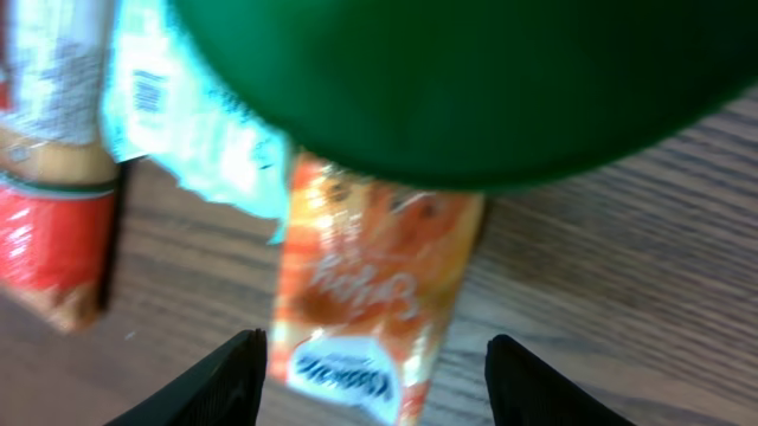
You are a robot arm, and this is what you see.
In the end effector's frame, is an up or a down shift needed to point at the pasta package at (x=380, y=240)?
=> Up
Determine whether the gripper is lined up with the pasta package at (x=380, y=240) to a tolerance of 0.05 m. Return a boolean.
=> True
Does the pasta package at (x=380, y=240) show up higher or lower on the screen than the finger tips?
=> Higher
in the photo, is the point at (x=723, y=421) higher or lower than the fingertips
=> Lower
